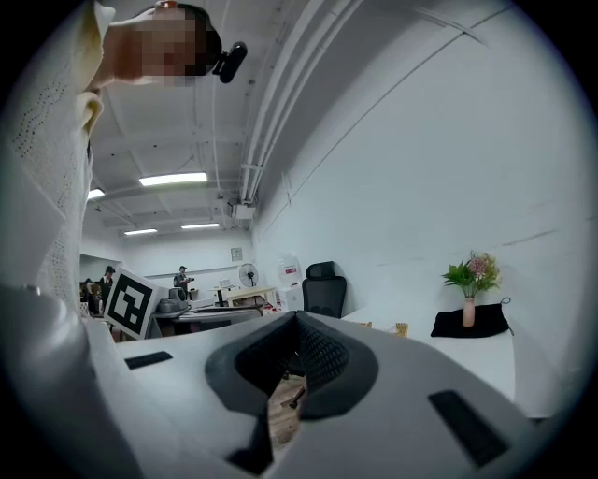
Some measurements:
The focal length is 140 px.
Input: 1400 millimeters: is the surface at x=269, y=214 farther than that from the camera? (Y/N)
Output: Y
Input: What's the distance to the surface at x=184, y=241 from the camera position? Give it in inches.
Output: 172
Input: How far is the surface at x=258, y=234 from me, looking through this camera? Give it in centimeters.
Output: 414
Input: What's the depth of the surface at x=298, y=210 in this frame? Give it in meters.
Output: 1.84
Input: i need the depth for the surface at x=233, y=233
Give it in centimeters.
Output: 510
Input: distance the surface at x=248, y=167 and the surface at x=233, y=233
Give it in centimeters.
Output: 371
